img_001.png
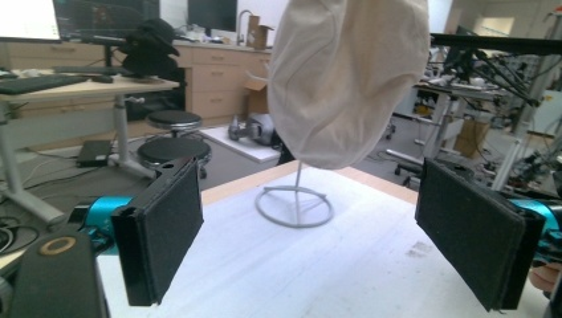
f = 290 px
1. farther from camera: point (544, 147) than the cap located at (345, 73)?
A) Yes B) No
A) Yes
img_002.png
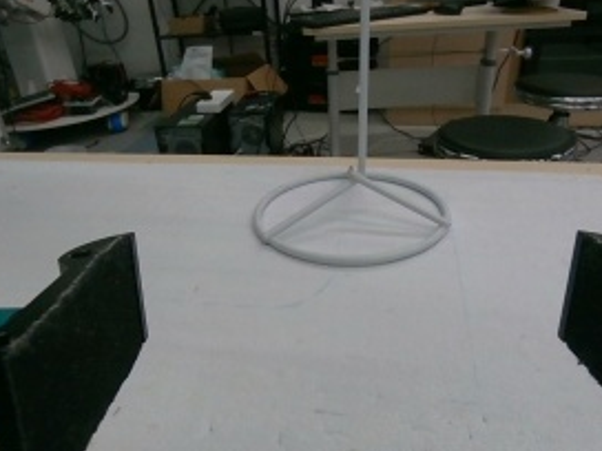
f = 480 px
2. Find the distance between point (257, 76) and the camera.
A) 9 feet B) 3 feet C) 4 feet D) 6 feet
A) 9 feet
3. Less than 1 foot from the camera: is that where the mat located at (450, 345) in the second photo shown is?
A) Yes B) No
A) Yes
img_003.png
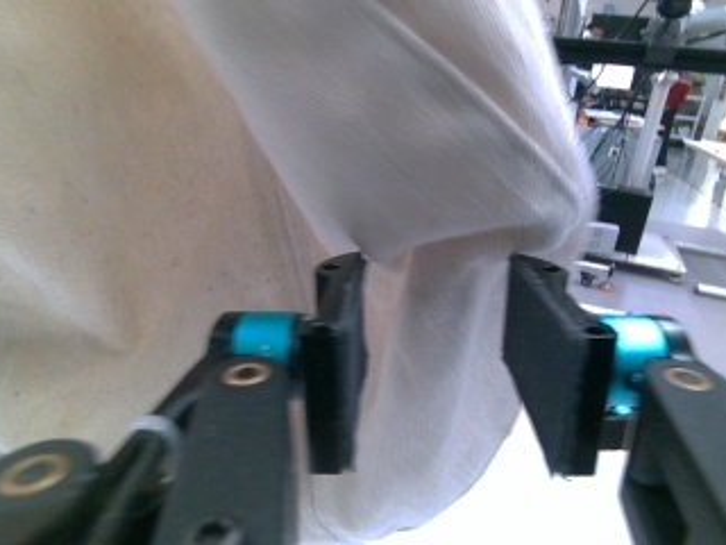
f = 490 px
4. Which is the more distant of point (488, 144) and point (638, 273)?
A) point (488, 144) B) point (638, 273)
B) point (638, 273)
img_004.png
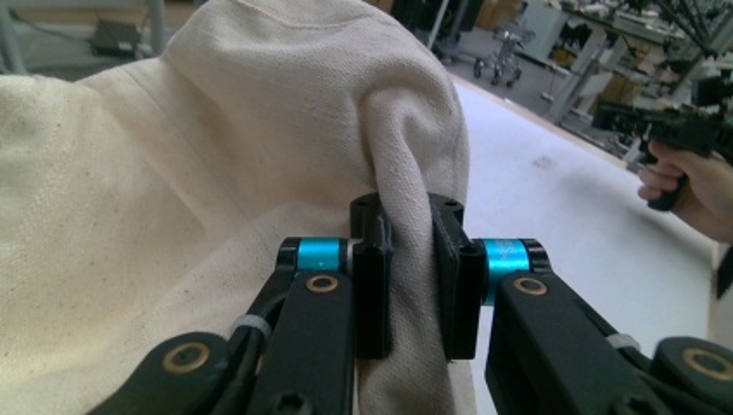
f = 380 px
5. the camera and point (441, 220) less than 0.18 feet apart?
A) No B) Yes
A) No
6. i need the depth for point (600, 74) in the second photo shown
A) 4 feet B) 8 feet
B) 8 feet
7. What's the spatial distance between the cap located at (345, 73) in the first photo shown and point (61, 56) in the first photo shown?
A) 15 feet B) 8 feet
B) 8 feet
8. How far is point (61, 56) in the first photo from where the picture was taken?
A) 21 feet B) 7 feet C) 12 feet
B) 7 feet
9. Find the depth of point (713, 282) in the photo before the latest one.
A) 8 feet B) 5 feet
A) 8 feet
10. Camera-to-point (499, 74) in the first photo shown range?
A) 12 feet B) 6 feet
B) 6 feet
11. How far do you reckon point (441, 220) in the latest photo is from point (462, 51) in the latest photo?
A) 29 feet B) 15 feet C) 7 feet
B) 15 feet
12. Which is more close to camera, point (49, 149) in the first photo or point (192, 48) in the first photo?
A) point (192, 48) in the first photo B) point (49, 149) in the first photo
B) point (49, 149) in the first photo
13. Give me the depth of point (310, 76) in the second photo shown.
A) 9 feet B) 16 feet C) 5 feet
A) 9 feet
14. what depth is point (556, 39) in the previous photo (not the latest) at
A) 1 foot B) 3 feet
B) 3 feet
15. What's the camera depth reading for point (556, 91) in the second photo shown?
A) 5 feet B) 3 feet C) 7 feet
A) 5 feet
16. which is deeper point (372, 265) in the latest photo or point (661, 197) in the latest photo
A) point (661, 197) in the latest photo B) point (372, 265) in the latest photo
A) point (661, 197) in the latest photo
